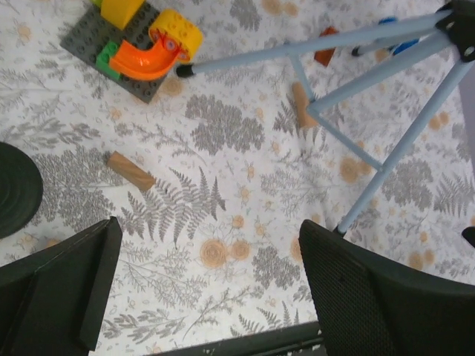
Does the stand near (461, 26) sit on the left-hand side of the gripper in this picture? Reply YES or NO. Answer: NO
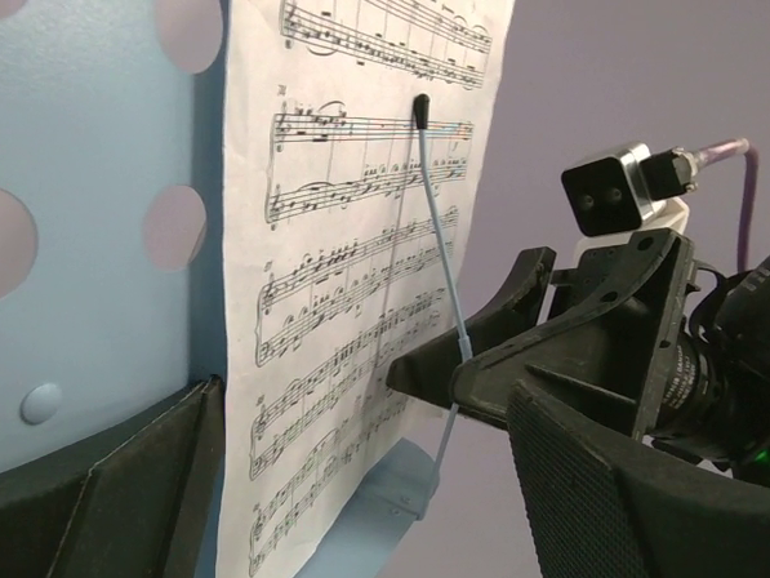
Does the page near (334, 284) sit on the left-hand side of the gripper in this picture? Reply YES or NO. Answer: YES
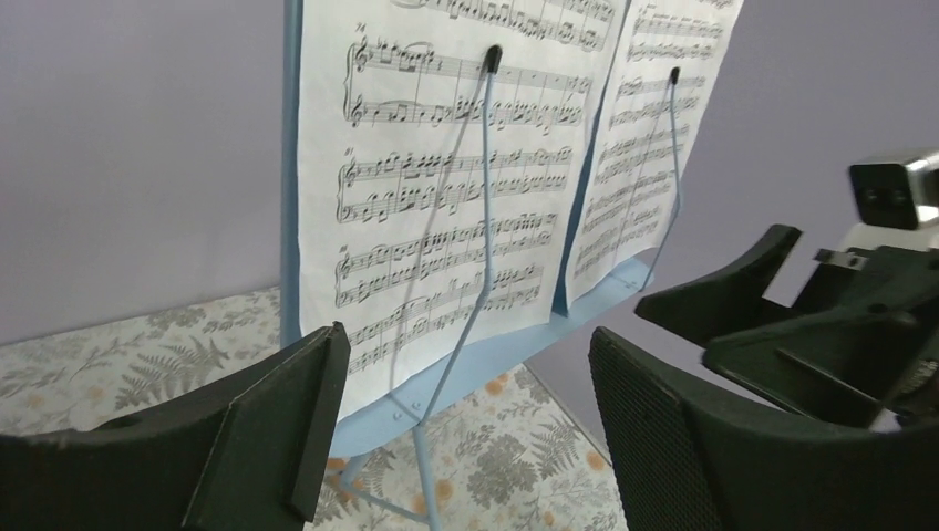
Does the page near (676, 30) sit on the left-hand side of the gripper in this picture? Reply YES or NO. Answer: NO
